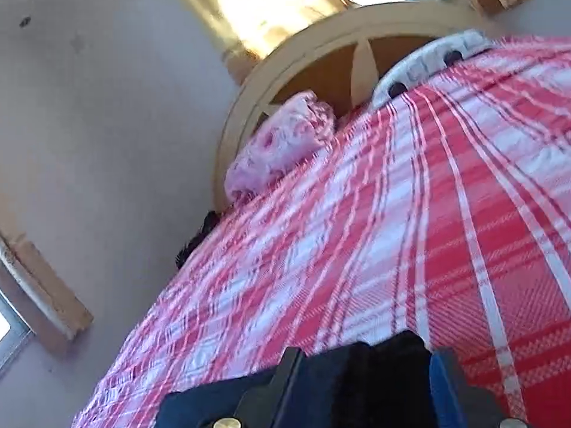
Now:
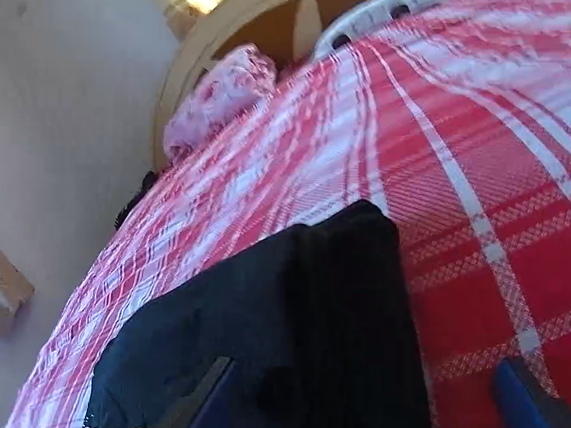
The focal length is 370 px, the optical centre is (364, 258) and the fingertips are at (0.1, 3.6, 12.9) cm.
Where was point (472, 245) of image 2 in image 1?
[494, 375]
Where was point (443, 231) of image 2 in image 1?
[472, 359]
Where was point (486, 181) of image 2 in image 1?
[514, 312]
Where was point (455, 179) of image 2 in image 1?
[488, 306]
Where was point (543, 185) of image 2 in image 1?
[562, 322]
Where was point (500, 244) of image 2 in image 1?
[517, 378]
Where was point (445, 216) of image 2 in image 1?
[475, 344]
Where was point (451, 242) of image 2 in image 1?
[478, 369]
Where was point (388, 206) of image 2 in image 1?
[429, 327]
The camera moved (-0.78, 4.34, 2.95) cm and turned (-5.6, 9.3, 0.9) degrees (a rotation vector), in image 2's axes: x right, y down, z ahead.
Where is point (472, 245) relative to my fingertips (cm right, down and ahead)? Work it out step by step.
Match in image 1: (494, 375)
Lens distortion: too large to triangulate
Depth by eye ≈ 14.3 cm
Right of the camera = (x - centre x) × depth / focal length = (472 - 364) × 14.3 / 370 = 4.2 cm
Down from the camera = (y - centre y) × depth / focal length = (245 - 258) × 14.3 / 370 = -0.5 cm
From the fingertips = (right, down, depth) - fingertips = (4.2, -0.5, 14.3) - (0.1, 3.6, 12.9) = (4.1, -4.1, 1.4) cm
If I closed now, would that point be between the fingertips? no
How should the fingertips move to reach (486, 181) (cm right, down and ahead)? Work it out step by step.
Match in image 1: (514, 312)
Lens distortion: too large to triangulate
Depth by eye ≈ 16.1 cm
Right of the camera ≈ 5.7 cm
Down from the camera ≈ -3.5 cm
From the fingertips = (right, down, depth) - fingertips = (5.7, -3.5, 16.1) - (0.1, 3.6, 12.9) = (5.6, -7.1, 3.2) cm
If I closed now, would that point be between the fingertips? no
